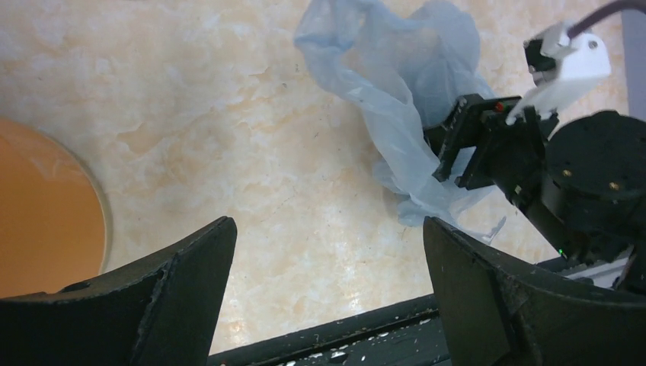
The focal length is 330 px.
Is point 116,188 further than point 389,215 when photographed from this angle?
No

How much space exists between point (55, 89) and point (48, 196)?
0.149 m

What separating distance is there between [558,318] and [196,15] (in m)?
0.407

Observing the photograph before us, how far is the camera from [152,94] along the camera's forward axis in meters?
0.343

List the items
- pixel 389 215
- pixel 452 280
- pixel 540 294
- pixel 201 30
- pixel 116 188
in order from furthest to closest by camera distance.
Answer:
pixel 389 215, pixel 201 30, pixel 116 188, pixel 452 280, pixel 540 294

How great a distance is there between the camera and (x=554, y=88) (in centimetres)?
24.7

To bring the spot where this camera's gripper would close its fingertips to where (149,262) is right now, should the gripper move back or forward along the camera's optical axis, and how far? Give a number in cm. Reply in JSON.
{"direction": "back", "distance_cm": 5.5}

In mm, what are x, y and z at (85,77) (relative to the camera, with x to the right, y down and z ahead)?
(-242, -105, 324)

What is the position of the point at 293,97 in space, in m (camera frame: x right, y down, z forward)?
(-0.041, -0.102, 0.391)

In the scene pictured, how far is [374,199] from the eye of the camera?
425mm

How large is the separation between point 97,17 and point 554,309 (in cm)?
42.7

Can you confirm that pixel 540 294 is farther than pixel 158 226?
No

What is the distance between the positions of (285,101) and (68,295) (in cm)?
34.4

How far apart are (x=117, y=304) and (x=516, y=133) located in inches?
11.90

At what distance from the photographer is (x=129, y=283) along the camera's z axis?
0.248 ft

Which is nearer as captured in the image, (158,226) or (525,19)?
(158,226)

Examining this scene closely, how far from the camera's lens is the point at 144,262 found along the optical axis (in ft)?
0.311

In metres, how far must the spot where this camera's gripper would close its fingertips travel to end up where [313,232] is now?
0.255

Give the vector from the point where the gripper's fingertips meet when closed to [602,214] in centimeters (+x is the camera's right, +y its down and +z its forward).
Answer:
(16.4, -0.1, 4.5)

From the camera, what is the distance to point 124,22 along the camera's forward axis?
0.334 meters

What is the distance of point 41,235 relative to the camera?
231 mm

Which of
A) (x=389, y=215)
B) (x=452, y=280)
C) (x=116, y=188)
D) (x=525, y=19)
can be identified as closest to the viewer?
(x=452, y=280)

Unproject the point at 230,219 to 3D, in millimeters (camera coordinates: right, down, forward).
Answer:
(-43, 16, 145)

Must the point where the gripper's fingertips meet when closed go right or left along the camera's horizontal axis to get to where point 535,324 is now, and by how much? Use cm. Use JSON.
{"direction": "right", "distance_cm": 4.3}

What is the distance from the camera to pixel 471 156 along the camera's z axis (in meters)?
0.306

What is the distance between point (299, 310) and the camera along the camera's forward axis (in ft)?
1.295

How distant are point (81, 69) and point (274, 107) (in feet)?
0.635
